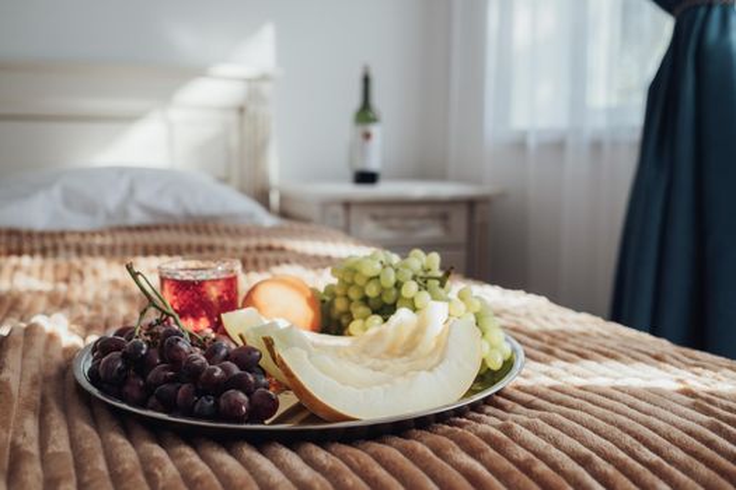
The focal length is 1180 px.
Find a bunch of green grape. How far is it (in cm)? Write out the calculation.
Pixel: (404, 290)
Endpoints: (328, 284), (498, 324)
Size in the image = sqrt((498 - 328)^2 + (324 - 284)^2) = 175 px
Actual size ≈ 18.4 cm
Distance = focal length * actual size / size in the image = 1180 * 18.4 / 175 = 124.1 cm
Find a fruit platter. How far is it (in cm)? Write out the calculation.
Pixel: (304, 354)
Endpoints: (73, 367), (515, 342)
Size in the image = sqrt((515 - 73)^2 + (367 - 342)^2) = 443 px
Actual size ≈ 40.6 cm
Distance = focal length * actual size / size in the image = 1180 * 40.6 / 443 = 108.1 cm
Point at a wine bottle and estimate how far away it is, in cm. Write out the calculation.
Pixel: (366, 139)
Endpoints: (366, 66), (366, 182)
Size in the image = 182 - 66 = 116 px
Actual size ≈ 31.0 cm
Distance = focal length * actual size / size in the image = 1180 * 31.0 / 116 = 315.3 cm
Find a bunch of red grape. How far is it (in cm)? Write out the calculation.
Pixel: (182, 374)
Endpoints: (93, 354), (278, 399)
Size in the image = sqrt((278 - 93)^2 + (399 - 354)^2) = 190 px
Actual size ≈ 16.8 cm
Distance = focal length * actual size / size in the image = 1180 * 16.8 / 190 = 104.3 cm
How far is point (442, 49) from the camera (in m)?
3.649
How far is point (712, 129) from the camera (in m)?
2.223
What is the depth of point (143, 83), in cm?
315.2
